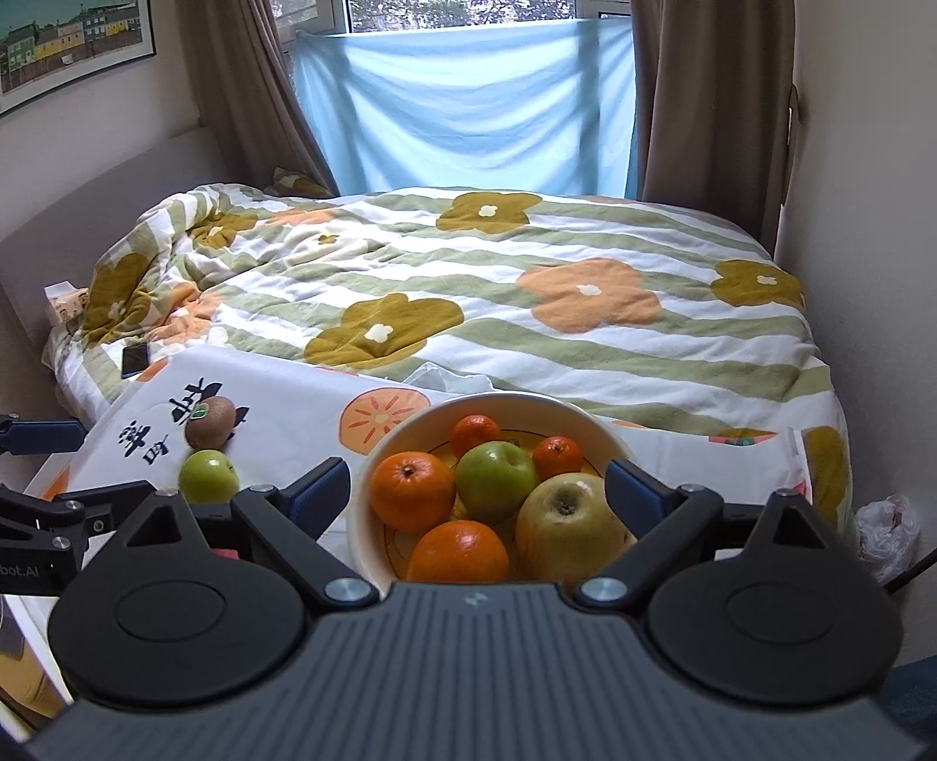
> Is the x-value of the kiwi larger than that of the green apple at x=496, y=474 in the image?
no
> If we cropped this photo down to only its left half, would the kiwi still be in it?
yes
